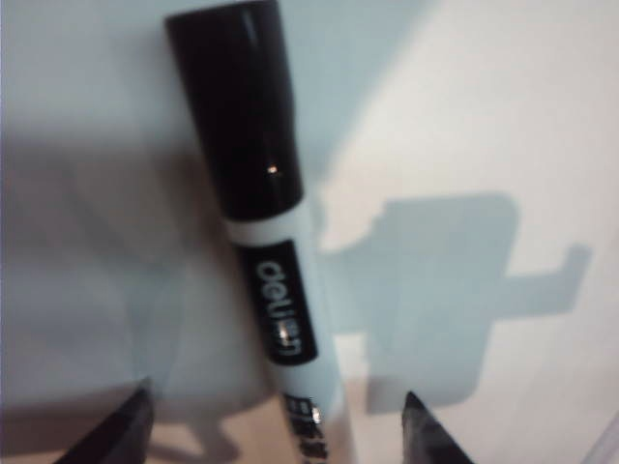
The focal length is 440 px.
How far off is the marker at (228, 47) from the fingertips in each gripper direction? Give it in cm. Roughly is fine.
Along the gripper's own axes, the marker at (228, 47) is offset from the fingertips by 0 cm left, 7 cm up and 0 cm forward.

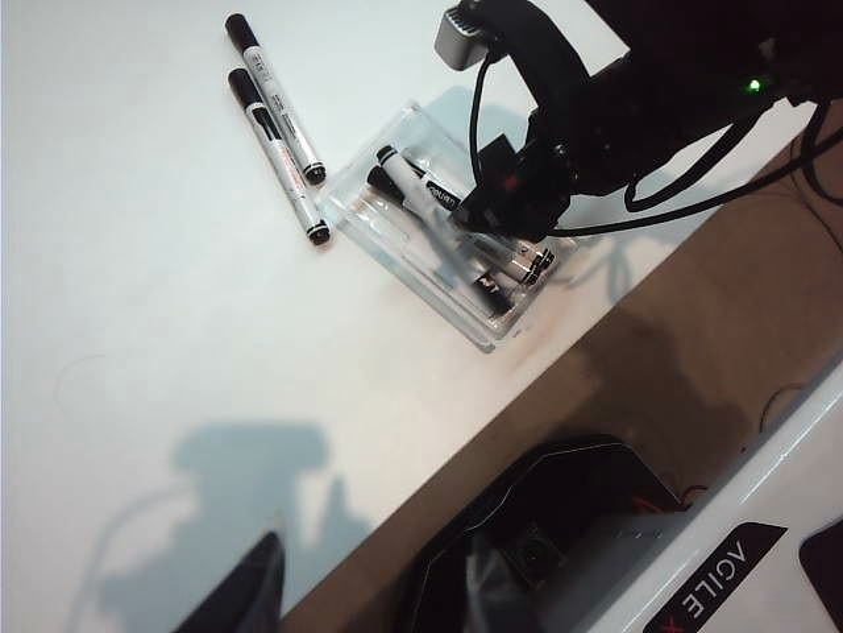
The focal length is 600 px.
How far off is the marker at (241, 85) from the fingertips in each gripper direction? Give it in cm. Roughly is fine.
Along the gripper's own axes, the marker at (241, 85) is offset from the fingertips by 13 cm left, 2 cm up and 40 cm forward.

